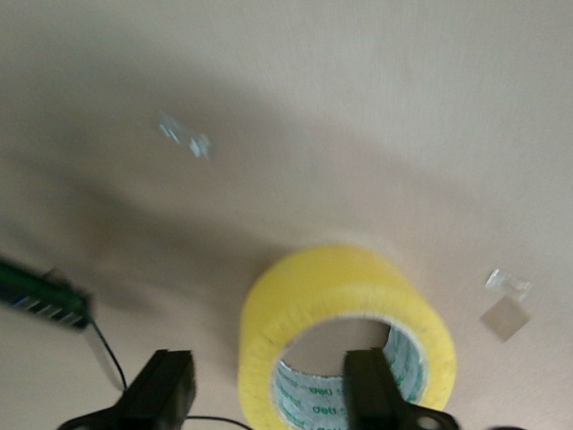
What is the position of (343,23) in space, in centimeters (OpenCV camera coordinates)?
(2.7, -9.0, 18.7)

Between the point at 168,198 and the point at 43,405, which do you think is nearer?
the point at 168,198

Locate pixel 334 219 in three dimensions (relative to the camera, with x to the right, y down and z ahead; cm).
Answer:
(2.6, 0.3, 21.8)

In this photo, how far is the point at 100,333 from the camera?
226 mm

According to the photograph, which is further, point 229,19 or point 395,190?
point 395,190

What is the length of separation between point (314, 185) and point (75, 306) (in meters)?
0.135

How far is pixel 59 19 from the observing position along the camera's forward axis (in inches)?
6.92

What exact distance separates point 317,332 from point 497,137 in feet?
0.492

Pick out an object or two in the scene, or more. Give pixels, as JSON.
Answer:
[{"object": "tape", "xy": [344, 351]}]

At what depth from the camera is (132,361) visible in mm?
234

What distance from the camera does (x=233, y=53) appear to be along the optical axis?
0.613 ft

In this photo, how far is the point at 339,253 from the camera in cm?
21.0

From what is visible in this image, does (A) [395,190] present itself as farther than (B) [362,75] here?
Yes

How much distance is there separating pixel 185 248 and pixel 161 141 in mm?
57

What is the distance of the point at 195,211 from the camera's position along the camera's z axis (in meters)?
0.209

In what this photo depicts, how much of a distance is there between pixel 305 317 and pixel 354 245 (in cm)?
6.5

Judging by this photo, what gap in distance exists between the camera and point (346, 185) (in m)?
0.213

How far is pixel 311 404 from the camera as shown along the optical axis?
0.222 meters
